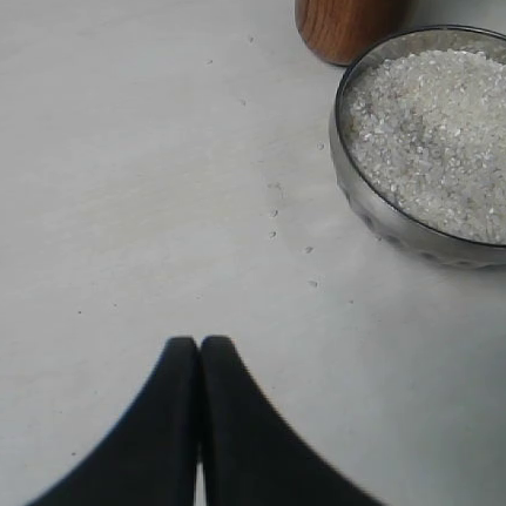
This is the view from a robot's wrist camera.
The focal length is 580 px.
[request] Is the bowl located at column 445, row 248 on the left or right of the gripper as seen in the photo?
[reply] right
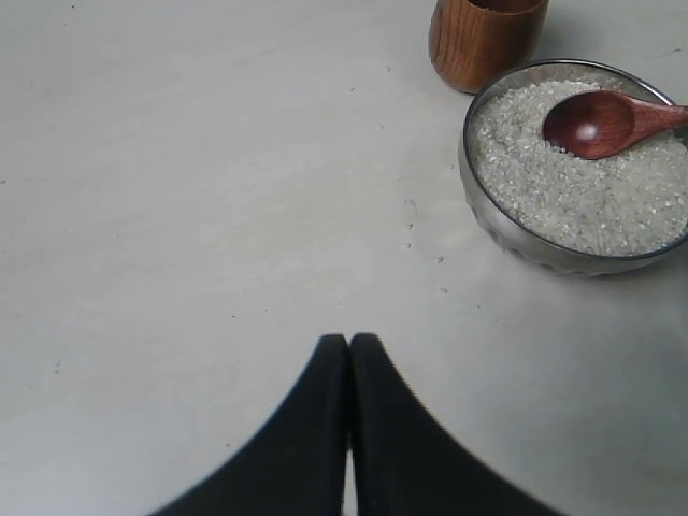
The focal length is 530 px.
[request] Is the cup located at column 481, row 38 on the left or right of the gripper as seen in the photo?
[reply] right
